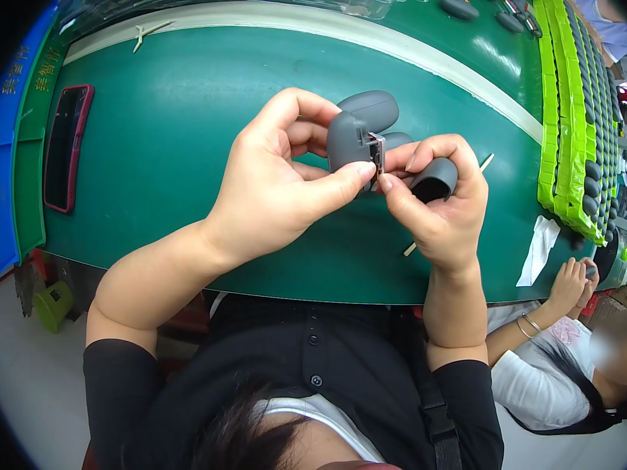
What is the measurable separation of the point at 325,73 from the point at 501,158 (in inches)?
10.54

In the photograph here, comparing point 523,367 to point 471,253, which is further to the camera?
point 523,367

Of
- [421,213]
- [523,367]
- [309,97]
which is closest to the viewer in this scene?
[309,97]

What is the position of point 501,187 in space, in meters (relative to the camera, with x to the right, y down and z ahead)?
(0.277, -0.074, 0.273)

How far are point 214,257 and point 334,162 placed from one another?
10.0cm

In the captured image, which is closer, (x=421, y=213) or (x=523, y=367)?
(x=421, y=213)

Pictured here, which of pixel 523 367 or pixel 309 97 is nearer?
pixel 309 97

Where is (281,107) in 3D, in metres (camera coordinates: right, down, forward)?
(-0.020, -0.075, 0.127)

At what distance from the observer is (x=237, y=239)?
142 mm

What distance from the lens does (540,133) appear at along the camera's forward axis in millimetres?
246

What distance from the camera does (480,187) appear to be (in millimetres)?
135

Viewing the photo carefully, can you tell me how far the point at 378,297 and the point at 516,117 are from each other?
348mm

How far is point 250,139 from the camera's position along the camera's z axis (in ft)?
0.419

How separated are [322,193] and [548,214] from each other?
457 millimetres

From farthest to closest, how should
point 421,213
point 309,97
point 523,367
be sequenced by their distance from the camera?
1. point 523,367
2. point 421,213
3. point 309,97

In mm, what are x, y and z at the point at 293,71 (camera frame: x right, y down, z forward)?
(-23, -164, 201)

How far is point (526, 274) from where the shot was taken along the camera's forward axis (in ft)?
1.062

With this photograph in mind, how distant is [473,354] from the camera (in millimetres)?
234

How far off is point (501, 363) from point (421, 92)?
47.8 cm

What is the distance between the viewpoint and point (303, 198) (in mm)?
135

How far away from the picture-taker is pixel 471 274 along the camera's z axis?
19.1cm

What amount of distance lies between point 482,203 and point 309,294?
0.656 feet

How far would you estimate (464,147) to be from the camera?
0.127 metres
